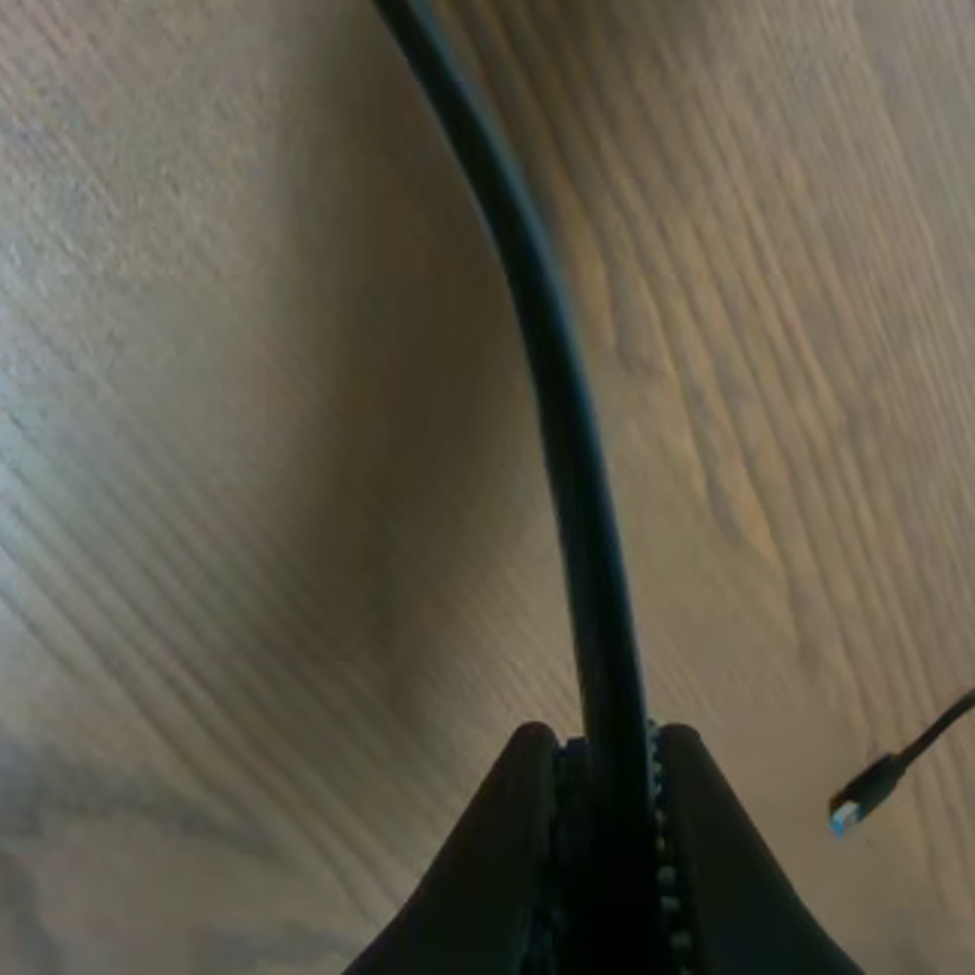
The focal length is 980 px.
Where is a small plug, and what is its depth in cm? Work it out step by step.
Pixel: (852, 804)
Edge pixels: (830, 823), (901, 761)
Span in pixels = sqrt((901 - 830)**2 + (823 - 761)**2) = 94 px
Real span ~ 4.5 cm
Depth = focal length * real span / span in pixels = 980 * 4.5 / 94 = 46.9 cm
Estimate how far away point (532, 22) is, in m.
0.29
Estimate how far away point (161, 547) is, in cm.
26.6
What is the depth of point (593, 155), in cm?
30.5
